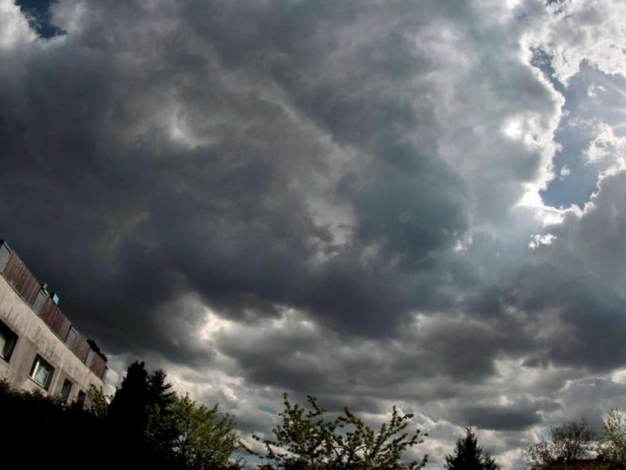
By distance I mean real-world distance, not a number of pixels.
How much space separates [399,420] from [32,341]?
64.7 feet

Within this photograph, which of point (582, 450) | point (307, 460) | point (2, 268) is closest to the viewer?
point (307, 460)

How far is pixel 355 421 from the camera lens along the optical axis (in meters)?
18.4

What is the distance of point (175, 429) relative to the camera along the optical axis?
2313 centimetres

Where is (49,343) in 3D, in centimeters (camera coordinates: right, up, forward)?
(-1565, -640, 2726)

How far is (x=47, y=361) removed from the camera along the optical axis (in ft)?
89.5

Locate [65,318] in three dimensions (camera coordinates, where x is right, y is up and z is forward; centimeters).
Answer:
(-1602, -537, 2981)

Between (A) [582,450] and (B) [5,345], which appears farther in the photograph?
(A) [582,450]

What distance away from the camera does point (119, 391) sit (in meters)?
24.4

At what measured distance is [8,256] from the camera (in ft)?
69.5

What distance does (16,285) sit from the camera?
2248cm

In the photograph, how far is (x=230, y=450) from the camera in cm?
2314

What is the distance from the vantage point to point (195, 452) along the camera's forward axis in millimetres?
22045

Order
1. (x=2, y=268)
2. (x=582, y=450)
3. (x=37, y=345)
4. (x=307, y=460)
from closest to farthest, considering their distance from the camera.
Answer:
1. (x=307, y=460)
2. (x=2, y=268)
3. (x=37, y=345)
4. (x=582, y=450)

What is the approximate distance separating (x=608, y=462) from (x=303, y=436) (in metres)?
23.2

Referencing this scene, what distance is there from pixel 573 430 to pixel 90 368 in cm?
5361

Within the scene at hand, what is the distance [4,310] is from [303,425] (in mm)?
14963

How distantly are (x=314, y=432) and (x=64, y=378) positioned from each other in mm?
20344

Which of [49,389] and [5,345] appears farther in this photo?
[49,389]

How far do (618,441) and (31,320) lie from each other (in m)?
34.6

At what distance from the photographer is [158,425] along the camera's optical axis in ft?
79.5

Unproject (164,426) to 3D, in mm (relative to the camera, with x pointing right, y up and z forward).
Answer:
(-7396, -9524, 23153)

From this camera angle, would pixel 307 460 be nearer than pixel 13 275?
Yes
